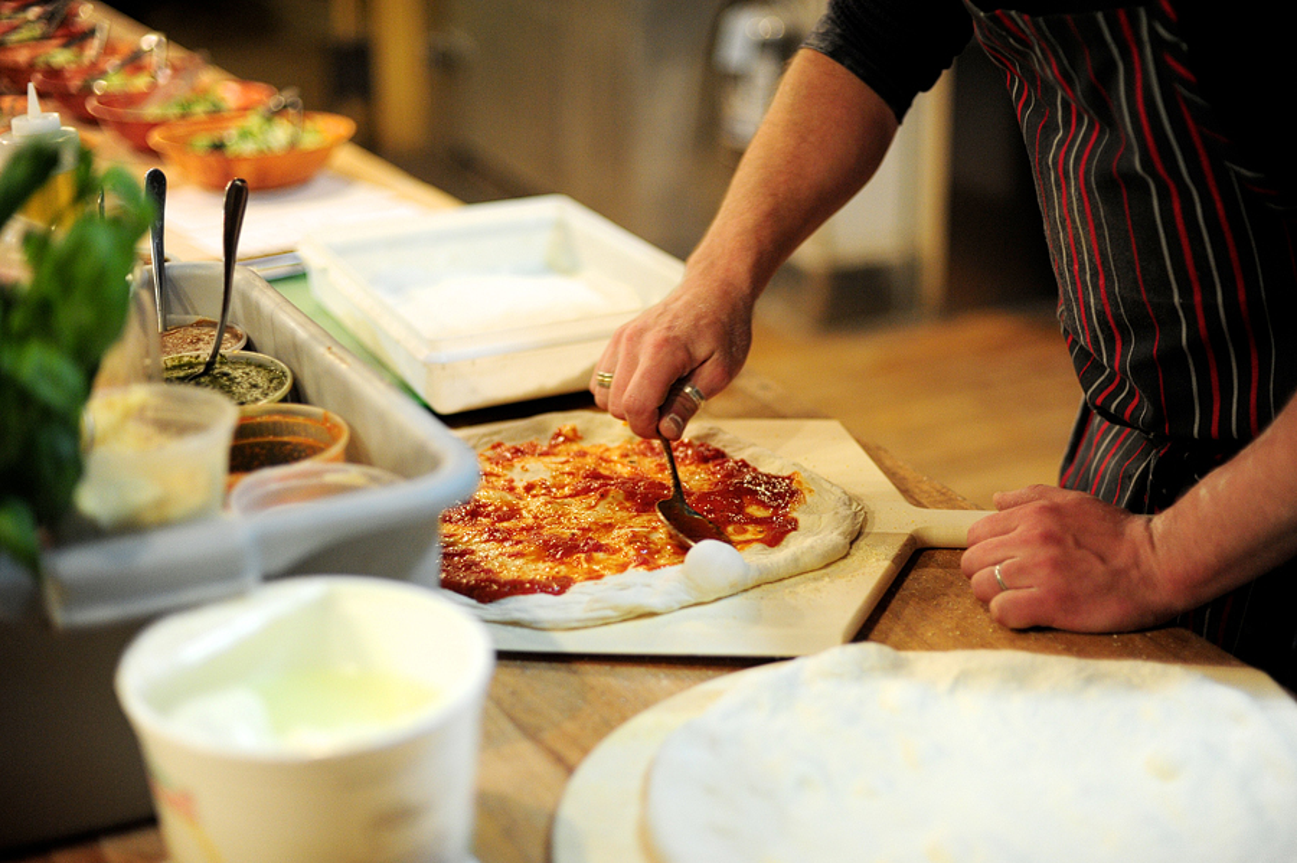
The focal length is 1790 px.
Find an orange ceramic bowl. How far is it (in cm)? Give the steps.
Location: (247, 164)
Opposite edges: (150, 146), (355, 133)
Size in the image = √((355 − 150)² + (146 − 133)²) = 205 px
Actual size ≈ 20.5 cm
Distance from the camera = focal length × actual size / size in the image = 1790 × 20.5 / 205 = 179.0 cm
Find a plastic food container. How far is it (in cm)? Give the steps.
Location: (489, 296)
Opposite edges: (319, 298), (679, 278)
Size in the image = √((679 − 319)² + (298 − 278)²) = 361 px
Actual size ≈ 29.4 cm
Distance from the camera = focal length × actual size / size in the image = 1790 × 29.4 / 361 = 145.8 cm
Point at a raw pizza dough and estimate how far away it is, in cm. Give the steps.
Location: (699, 564)
Opposite edges: (446, 592), (863, 520)
Size in the image = √((863 − 446)² + (592 − 520)²) = 423 px
Actual size ≈ 26.0 cm
Distance from the camera = focal length × actual size / size in the image = 1790 × 26.0 / 423 = 110.0 cm
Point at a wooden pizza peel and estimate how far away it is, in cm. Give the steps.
Location: (794, 597)
Opposite edges: (500, 649), (976, 510)
Size in the image = √((976 − 500)² + (649 − 510)²) = 496 px
Actual size ≈ 30.3 cm
Distance from the camera = focal length × actual size / size in the image = 1790 × 30.3 / 496 = 109.3 cm
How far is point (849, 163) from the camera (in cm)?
135.6
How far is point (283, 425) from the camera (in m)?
1.022
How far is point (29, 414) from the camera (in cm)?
83.0
